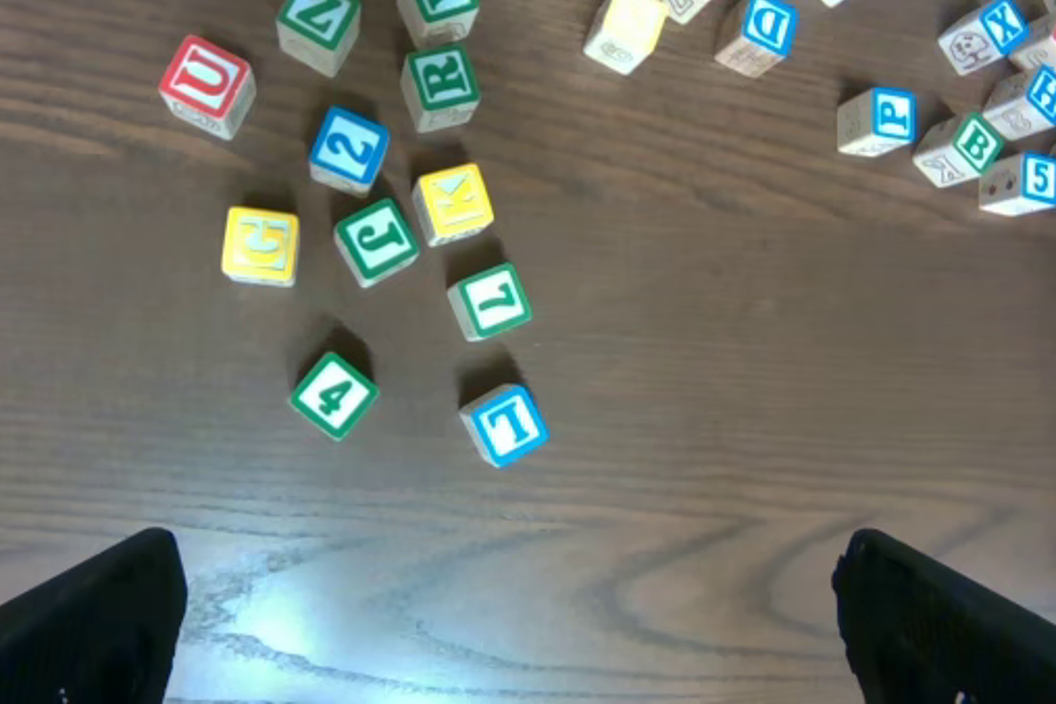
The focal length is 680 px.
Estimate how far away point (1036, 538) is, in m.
0.44
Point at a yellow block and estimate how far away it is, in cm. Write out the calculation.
Position in the image: (261, 242)
Endpoints: (226, 242), (296, 252)
Apparent span = sqrt((296 - 226)**2 + (252 - 242)**2) = 71 px
Actual span ~ 3.0 cm
Distance from the camera = focal length * actual span / apparent span = 680 * 3.0 / 71 = 28.7 cm
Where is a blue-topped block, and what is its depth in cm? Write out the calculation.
Position in the image: (355, 138)
Endpoints: (335, 186), (362, 118)
Apparent span = sqrt((362 - 335)**2 + (186 - 118)**2) = 73 px
Actual span ~ 3.4 cm
Distance from the camera = focal length * actual span / apparent span = 680 * 3.4 / 73 = 31.7 cm
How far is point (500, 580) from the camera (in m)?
0.35
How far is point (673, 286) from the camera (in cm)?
38.5
